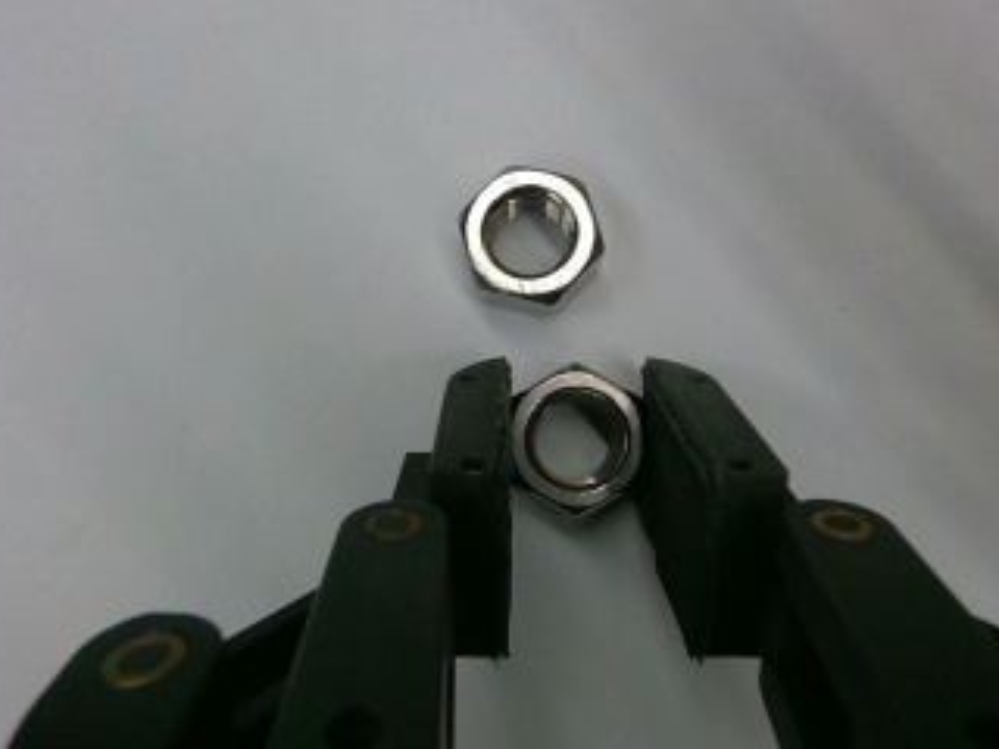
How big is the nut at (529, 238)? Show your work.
True size ≈ 2.3 cm
Edge pixels: (479, 289), (583, 185)
Size in the image = sqrt((583 - 479)^2 + (289 - 185)^2) = 147 px
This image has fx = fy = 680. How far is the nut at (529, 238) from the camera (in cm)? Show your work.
Distance from the camera = focal length * true size / size in the image = 680 * 2.3 / 147 = 10.6 cm
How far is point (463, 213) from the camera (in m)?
0.109
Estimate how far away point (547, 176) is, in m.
0.108
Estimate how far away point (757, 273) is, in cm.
11.5
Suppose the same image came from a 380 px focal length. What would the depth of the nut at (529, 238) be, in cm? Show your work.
Distance from the camera = focal length * true size / size in the image = 380 * 2.3 / 147 = 5.9 cm
